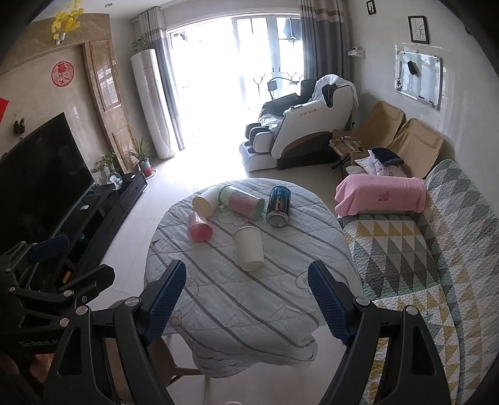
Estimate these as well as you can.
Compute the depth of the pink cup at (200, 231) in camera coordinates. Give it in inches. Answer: 19.8 inches
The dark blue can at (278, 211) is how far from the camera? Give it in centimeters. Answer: 50.0 centimeters
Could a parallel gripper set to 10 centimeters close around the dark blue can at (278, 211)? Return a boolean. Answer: True
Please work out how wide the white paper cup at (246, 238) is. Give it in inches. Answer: 2.3 inches
